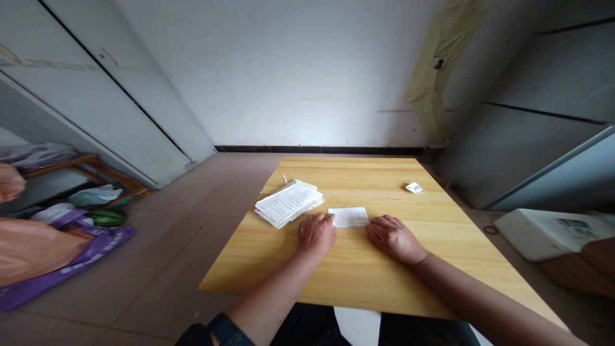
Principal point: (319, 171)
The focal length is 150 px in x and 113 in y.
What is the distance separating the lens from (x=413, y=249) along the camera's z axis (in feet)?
0.954

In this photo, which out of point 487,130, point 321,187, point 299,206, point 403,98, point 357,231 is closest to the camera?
point 357,231

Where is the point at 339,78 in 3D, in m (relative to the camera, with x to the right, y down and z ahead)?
(0.165, -1.004, 1.231)

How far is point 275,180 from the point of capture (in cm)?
56.9

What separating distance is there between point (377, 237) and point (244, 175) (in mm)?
1431

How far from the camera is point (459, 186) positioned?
3.498 feet

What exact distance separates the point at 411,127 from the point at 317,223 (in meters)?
1.584

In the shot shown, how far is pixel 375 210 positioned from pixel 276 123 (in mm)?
1525

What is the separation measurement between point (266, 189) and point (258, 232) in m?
0.192

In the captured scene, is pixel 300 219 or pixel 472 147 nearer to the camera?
pixel 300 219

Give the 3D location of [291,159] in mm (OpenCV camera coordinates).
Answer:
(-131, -71, 719)

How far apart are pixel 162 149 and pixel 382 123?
2013 millimetres

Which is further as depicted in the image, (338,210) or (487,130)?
(487,130)

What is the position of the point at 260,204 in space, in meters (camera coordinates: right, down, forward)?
(-0.168, 0.128, 0.431)

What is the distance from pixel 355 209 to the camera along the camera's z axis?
0.431 m

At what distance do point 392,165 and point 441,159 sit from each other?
38.29 inches

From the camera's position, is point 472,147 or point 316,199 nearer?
point 316,199

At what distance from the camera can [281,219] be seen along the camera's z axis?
37.7 cm

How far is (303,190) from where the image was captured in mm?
470

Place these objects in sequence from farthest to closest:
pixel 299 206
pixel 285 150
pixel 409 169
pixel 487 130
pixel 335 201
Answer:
1. pixel 285 150
2. pixel 487 130
3. pixel 409 169
4. pixel 335 201
5. pixel 299 206

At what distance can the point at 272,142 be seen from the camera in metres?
1.733

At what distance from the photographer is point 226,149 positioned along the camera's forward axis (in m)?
1.994

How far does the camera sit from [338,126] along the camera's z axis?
4.943 feet
